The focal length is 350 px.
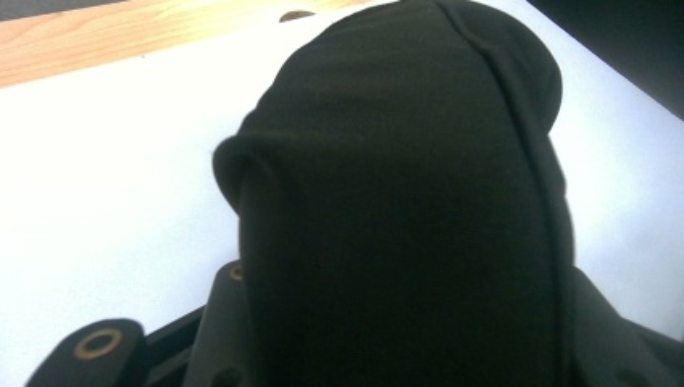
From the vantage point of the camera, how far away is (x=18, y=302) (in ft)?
0.509

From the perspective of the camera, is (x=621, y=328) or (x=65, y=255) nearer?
(x=621, y=328)

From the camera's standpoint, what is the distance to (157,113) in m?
0.221

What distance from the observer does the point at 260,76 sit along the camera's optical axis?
0.254 metres

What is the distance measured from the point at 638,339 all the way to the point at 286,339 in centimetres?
6.4

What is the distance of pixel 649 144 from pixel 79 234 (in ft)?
1.399

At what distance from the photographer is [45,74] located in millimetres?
241

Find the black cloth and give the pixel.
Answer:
(404,200)

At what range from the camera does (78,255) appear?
6.68 inches

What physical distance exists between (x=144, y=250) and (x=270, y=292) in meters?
0.140

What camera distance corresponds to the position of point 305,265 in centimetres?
6.5

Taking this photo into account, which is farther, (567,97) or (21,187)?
(567,97)

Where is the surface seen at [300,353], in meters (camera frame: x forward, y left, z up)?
(0.061, 0.007, -0.028)

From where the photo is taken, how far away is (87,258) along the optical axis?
0.557 ft

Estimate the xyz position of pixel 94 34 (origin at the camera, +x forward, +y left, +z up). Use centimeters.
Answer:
(27.0, 19.3, 12.4)

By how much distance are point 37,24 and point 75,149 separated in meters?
0.144

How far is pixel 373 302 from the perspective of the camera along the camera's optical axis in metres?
0.061

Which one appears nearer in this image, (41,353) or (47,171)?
(41,353)
